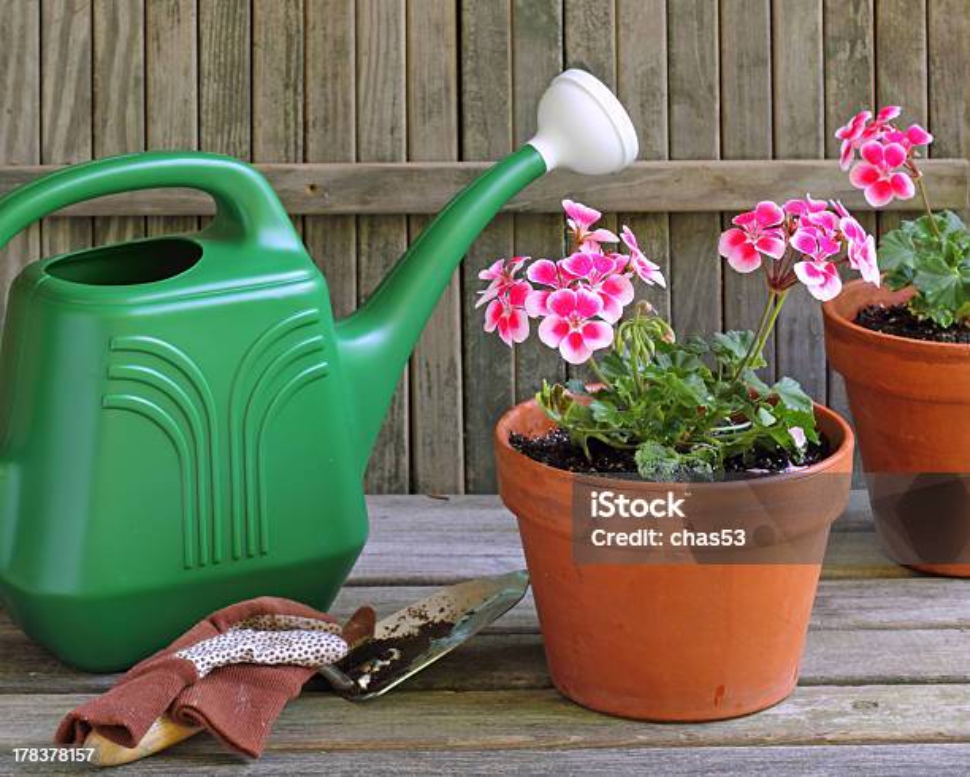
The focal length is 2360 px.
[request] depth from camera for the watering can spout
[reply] 1.45m, roughly.
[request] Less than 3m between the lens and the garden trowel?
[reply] yes
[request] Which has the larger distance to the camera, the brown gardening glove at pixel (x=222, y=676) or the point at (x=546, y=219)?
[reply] The point at (x=546, y=219), it's more distant.
